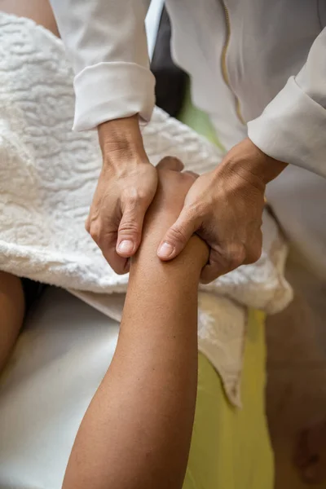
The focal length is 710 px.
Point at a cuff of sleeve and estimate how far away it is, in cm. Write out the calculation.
Location: (112, 94)
Endpoints: (75, 105), (154, 82)
Apparent span = √((154 − 75)² + (105 − 82)²) = 82 px
Physical span ≈ 11.0 cm
Depth = focal length × physical span / apparent span = 710 × 11.0 / 82 = 95.2 cm
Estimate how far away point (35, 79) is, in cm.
105.9
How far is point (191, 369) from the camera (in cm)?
84.2
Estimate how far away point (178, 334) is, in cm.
84.4
